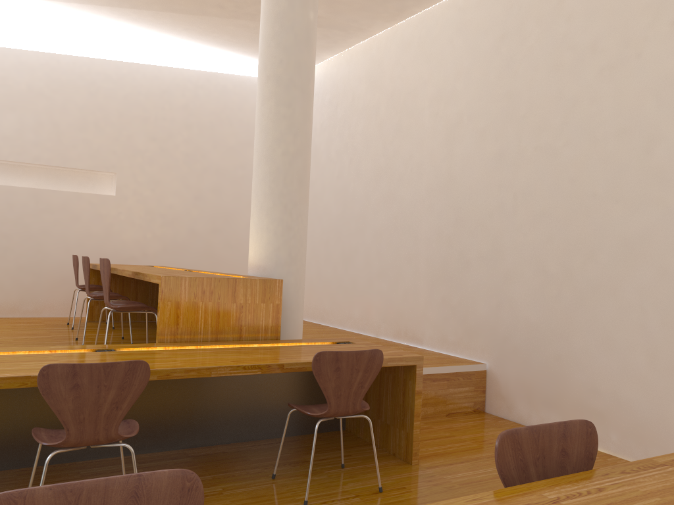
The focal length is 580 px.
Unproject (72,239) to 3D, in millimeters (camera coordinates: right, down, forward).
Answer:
(-2915, -141, 6423)

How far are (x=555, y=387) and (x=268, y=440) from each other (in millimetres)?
1972

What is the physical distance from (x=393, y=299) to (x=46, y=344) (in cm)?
304

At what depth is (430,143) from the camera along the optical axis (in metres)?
5.30

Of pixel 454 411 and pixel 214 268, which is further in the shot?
pixel 214 268

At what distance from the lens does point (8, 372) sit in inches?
91.6

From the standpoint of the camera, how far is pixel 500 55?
460 cm

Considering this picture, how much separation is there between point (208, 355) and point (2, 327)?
3418 millimetres

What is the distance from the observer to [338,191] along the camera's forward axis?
671 cm

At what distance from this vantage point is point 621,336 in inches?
141

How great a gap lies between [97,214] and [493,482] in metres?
5.23

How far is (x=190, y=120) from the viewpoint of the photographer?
7.07 metres

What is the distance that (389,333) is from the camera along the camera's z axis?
571 centimetres

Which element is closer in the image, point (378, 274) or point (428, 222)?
point (428, 222)

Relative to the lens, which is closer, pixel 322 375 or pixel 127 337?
pixel 322 375

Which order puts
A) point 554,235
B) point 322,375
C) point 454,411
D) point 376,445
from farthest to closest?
point 454,411 > point 554,235 > point 376,445 > point 322,375

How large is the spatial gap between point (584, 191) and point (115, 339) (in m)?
3.83

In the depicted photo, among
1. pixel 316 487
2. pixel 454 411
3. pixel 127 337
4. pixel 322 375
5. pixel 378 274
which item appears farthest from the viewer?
pixel 378 274

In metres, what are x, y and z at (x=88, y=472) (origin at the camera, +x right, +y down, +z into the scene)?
(-1.24, 1.10, 2.91)

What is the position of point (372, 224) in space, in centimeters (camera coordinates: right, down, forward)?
(37, -29, 606)

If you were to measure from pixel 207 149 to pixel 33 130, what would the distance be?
1.90m

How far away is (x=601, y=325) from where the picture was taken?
3.71 meters

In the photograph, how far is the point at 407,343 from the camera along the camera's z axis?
5446 mm
